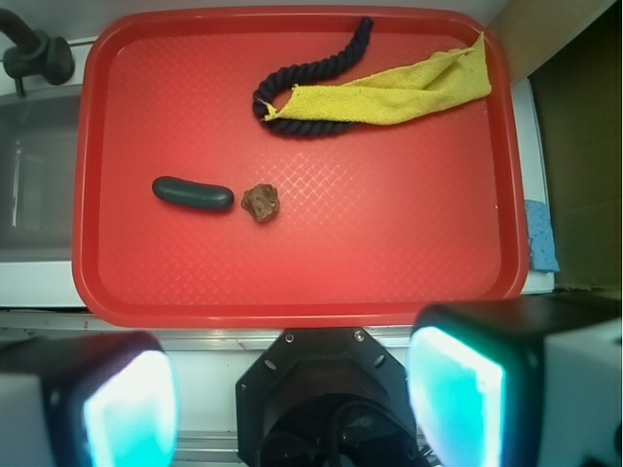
pixel of the pickle ... 193,193
the spot at pixel 252,138 range from camera ... 29.8 cm
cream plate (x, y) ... no cream plate visible
